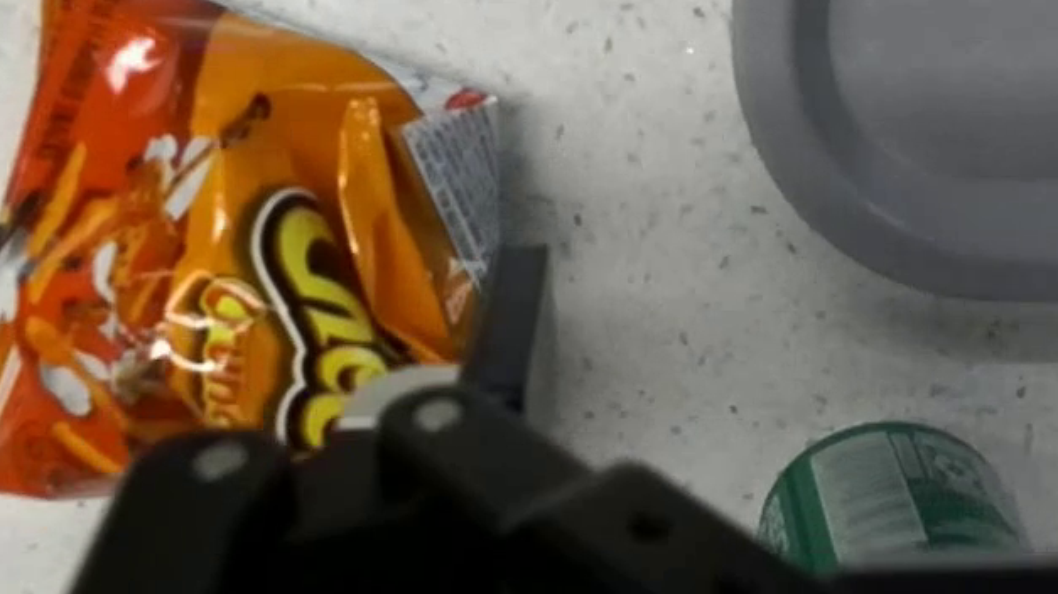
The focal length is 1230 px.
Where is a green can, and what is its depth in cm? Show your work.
Location: (891, 493)
Opposite edges: (763, 507), (1000, 481)
Size in the image = sqrt((1000 - 763)**2 + (507 - 481)**2) = 238 px
Physical size ~ 5.1 cm
Distance from the camera = focal length * physical size / size in the image = 1230 * 5.1 / 238 = 26.4 cm
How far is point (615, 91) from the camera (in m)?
0.25
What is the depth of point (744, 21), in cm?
23.4
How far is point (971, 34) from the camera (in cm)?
24.7
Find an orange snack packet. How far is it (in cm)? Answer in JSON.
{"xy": [247, 223], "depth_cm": 20.1}
